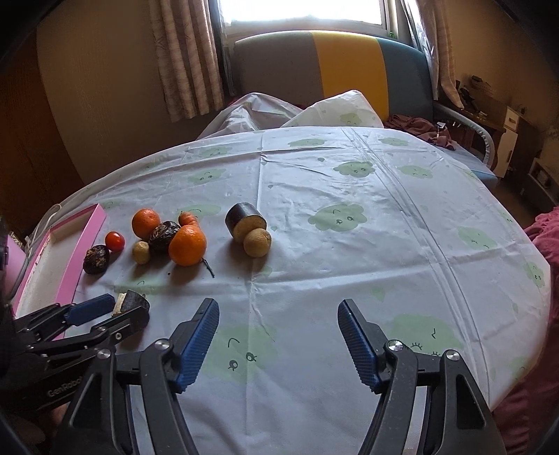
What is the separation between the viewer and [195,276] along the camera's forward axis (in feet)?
0.63

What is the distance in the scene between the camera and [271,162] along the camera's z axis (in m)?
0.33

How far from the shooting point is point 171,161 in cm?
39.0

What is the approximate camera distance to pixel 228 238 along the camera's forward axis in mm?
224

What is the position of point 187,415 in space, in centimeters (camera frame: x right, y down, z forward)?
(-6.4, 12.1, 10.6)

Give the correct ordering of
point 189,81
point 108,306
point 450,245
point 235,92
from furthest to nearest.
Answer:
1. point 235,92
2. point 189,81
3. point 450,245
4. point 108,306

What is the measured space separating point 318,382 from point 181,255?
157mm

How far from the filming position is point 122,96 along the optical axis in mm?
824

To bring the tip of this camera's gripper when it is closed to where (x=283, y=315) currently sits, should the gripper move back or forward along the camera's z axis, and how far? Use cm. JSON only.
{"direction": "forward", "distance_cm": 2.9}

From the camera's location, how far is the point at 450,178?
26.7cm

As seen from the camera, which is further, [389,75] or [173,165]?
[389,75]

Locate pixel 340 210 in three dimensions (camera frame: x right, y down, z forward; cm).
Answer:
(7.0, -3.8, 23.5)

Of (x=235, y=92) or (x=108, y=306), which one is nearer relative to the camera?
(x=108, y=306)

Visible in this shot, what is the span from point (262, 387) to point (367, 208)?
0.21 meters

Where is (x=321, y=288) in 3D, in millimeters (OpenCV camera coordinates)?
(35, 36, 171)

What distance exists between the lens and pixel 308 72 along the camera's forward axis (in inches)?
29.97

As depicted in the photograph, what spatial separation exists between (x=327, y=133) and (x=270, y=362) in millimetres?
417

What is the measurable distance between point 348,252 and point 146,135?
4.698 ft

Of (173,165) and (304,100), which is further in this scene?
(304,100)

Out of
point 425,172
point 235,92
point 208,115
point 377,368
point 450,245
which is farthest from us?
point 208,115

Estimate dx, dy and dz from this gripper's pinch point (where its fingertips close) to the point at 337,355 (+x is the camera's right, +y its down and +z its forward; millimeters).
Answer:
(40, 41, 3)

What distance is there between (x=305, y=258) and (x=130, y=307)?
161 millimetres

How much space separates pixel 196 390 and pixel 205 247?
0.429 ft

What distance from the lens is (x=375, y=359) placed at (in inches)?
2.74

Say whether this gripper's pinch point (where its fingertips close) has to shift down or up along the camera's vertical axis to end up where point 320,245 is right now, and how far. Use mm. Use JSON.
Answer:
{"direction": "up", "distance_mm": 35}

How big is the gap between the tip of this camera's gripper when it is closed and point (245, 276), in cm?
6.6

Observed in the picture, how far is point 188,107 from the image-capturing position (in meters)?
0.83
